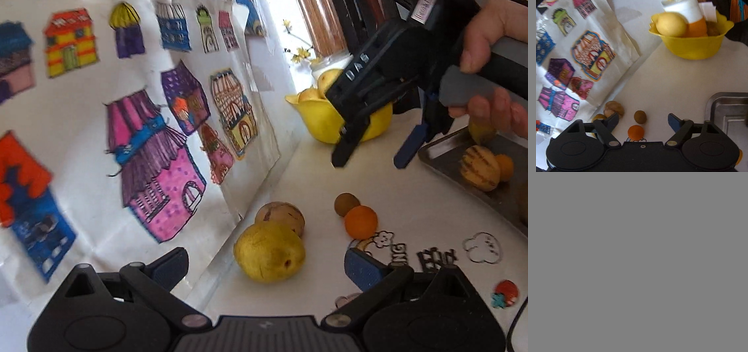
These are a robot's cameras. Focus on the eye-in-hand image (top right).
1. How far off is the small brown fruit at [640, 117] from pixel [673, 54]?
19.7 cm.
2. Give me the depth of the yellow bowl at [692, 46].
16.4 cm.
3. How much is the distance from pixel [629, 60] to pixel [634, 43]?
4.8 cm.
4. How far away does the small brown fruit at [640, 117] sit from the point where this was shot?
19.8 cm.
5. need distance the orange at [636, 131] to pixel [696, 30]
24.2 cm.
